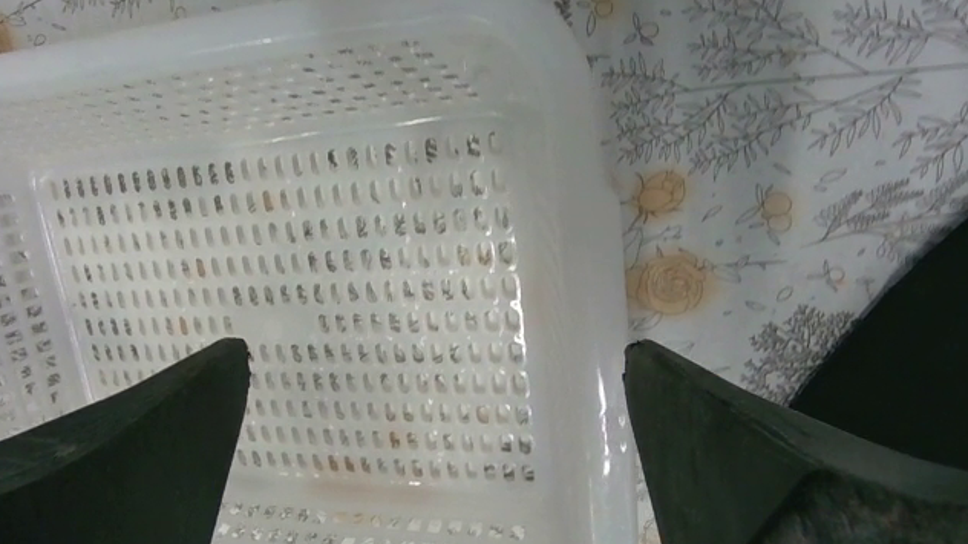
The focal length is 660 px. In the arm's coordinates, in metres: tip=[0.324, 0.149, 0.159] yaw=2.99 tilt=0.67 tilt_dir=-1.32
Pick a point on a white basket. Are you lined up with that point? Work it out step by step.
White basket: pixel (294, 175)
Going straight down, the gripper lands at: (542, 225)
Error right in the image ≈ -0.119 m
Error up in the image ≈ 0.018 m
Image right, in the arm's axes = (cos(yaw), sin(yaw)) = (cos(2.99), sin(2.99)) = (-0.989, 0.151)
Image up, in the arm's axes = (-sin(yaw), cos(yaw)) = (-0.151, -0.989)
Move = error right · image right + error up · image up = -0.119 · (-0.989, 0.151) + 0.018 · (-0.151, -0.989) = (0.115, -0.036) m
Goal = tip + move = (0.324, 0.149) + (0.115, -0.036) = (0.439, 0.113) m
Length of the move = √(0.115² + (-0.036)²) = 0.121 m
Lined up (within 0.02 m)? 0.121 ≥ 0.02, so no
